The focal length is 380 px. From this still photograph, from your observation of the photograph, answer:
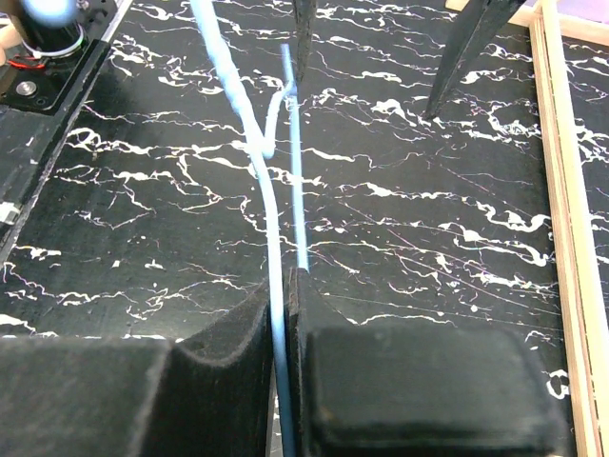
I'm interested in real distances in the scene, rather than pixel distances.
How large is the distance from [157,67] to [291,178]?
22.6cm

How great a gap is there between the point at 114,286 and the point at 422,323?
289mm

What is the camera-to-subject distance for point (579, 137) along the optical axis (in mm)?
483

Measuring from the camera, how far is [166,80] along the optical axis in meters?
0.449

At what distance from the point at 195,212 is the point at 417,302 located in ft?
0.781

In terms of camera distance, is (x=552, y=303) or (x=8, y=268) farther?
(x=552, y=303)

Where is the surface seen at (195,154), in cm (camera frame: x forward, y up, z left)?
(40.9, 8.5, 12.0)

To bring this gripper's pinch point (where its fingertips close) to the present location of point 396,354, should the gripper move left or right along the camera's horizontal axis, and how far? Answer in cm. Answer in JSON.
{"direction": "right", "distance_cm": 1.6}

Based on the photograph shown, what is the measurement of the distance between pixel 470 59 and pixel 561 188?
26.9 centimetres

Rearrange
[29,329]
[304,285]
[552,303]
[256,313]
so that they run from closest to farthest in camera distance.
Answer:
[256,313]
[304,285]
[29,329]
[552,303]

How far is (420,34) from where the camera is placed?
53.5 cm

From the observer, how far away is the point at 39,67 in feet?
1.410

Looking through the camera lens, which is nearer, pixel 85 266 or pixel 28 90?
pixel 85 266

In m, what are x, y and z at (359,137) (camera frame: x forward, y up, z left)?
(0.443, 0.112, -0.064)

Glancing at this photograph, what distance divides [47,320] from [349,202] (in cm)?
30.4

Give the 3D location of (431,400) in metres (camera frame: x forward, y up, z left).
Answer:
(0.031, -0.014, -0.010)

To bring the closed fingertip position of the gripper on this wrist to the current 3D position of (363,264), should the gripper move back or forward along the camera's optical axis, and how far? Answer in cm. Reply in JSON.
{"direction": "forward", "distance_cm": 22.6}

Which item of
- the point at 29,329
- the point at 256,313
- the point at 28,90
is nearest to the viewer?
the point at 256,313

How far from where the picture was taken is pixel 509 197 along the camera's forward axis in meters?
0.430

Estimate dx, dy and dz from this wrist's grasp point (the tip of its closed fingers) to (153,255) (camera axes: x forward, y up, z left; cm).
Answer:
(20.7, -0.6, 13.7)

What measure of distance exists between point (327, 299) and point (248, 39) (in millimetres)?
360

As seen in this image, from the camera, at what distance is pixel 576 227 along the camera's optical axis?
37.8cm

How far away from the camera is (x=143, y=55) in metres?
0.462

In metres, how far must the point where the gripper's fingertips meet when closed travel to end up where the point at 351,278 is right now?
0.227

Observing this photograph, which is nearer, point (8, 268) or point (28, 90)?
point (8, 268)

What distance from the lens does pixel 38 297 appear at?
329 millimetres

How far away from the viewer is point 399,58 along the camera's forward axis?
0.509m
